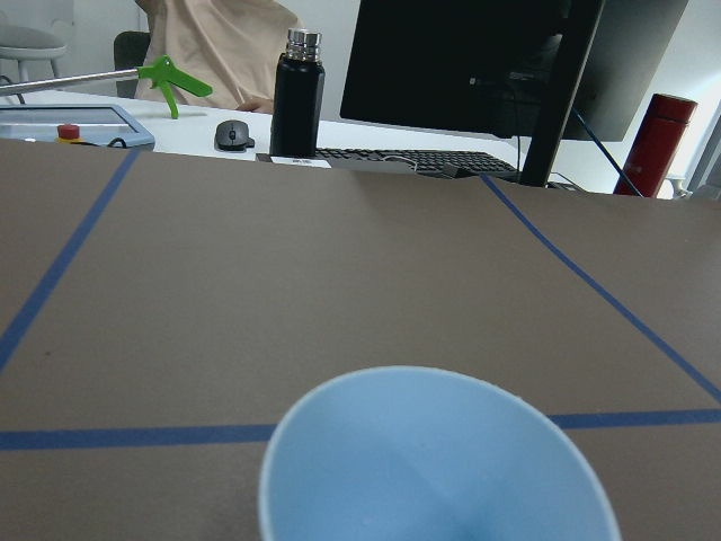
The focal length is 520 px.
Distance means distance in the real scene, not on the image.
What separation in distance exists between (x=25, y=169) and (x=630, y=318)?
523 millimetres

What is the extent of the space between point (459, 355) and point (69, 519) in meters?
0.21

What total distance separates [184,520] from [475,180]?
538 mm

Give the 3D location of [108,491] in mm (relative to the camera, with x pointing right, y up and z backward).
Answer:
(-97, -86, -199)

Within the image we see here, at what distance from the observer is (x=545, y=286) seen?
1.375 feet

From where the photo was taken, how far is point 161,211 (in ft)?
1.41

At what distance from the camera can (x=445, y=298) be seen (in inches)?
14.86

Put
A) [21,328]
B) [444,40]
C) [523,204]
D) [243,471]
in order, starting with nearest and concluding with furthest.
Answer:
[243,471] → [21,328] → [523,204] → [444,40]

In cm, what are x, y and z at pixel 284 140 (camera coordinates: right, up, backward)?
(-11.2, 18.9, -76.6)

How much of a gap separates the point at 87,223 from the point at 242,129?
607 millimetres

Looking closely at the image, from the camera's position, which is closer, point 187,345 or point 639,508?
point 639,508

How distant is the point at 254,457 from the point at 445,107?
61.0 cm

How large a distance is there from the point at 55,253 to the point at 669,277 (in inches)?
19.90

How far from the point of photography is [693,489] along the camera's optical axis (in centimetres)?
24.9

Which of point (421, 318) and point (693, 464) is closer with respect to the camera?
point (693, 464)

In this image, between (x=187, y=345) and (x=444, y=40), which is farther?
(x=444, y=40)

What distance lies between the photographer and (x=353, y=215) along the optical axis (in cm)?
48.7

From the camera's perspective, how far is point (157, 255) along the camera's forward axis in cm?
36.6

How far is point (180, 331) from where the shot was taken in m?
0.29

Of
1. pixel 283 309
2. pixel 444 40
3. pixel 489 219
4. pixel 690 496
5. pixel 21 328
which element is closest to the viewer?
pixel 690 496

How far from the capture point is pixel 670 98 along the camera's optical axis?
76.1 centimetres

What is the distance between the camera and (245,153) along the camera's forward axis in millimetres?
930

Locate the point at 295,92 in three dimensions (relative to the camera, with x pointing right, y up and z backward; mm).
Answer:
(-92, 248, -734)
